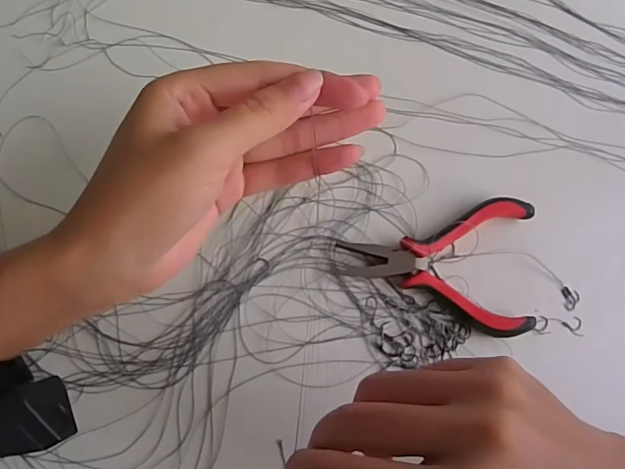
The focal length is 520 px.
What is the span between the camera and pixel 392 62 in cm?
29.9

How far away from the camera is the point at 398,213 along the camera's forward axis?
11.09 inches

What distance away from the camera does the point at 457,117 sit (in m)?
0.301

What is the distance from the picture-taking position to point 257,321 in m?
0.258

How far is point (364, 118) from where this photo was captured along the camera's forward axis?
21.8cm

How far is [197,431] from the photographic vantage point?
24.4 cm

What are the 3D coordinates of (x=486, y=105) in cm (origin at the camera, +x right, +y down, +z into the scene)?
(11.1, -7.8, 30.7)

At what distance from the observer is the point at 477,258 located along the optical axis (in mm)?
285

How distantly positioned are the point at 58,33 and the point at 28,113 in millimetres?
55

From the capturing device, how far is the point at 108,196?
167 millimetres

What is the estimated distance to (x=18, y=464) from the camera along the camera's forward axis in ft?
0.722

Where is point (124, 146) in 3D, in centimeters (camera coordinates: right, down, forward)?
(-6.7, -3.0, 17.3)

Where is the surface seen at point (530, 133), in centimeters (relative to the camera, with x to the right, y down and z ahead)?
(14.2, -6.1, 30.9)
